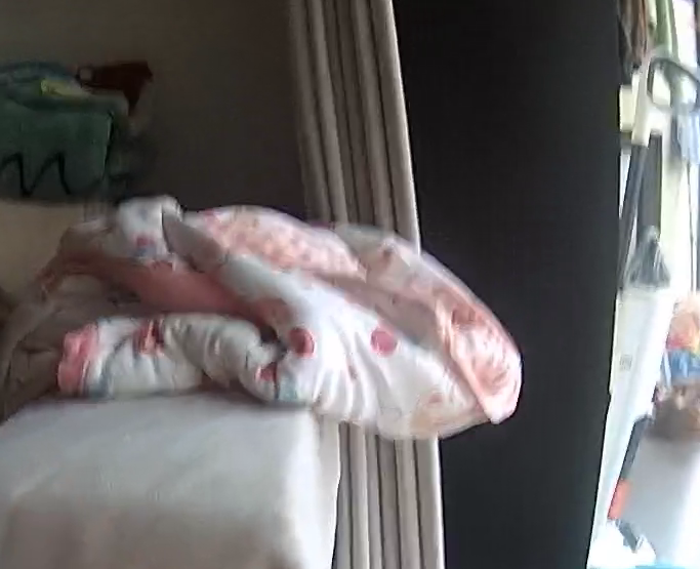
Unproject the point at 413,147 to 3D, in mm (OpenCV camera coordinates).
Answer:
(74, -160, 875)

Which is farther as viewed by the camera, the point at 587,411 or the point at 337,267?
the point at 587,411

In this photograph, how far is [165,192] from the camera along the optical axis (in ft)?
3.914

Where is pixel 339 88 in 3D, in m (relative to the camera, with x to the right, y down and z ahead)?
(-0.008, -0.223, 0.851)

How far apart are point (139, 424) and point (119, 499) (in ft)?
0.329

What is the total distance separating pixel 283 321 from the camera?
0.564 metres

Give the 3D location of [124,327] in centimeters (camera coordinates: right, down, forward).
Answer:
(-18.0, 3.1, 60.0)

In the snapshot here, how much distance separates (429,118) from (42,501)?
2.055ft

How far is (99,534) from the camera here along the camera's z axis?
397 millimetres

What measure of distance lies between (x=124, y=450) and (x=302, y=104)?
0.520 m

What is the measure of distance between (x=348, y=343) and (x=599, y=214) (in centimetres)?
48.7

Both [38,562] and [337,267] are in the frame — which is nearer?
[38,562]

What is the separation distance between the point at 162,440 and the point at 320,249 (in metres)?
0.276

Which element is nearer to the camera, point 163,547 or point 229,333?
point 163,547

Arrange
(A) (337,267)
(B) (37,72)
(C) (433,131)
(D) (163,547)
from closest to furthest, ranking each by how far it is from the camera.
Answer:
(D) (163,547)
(A) (337,267)
(C) (433,131)
(B) (37,72)

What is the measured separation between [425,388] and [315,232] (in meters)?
0.212

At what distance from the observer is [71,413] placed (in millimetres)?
530

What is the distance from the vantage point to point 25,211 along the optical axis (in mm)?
976

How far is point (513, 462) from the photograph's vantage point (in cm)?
95.8

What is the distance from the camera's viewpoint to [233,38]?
3.944 ft

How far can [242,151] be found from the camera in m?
1.200

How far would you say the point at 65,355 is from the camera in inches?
22.20

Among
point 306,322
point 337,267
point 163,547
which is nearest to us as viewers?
point 163,547
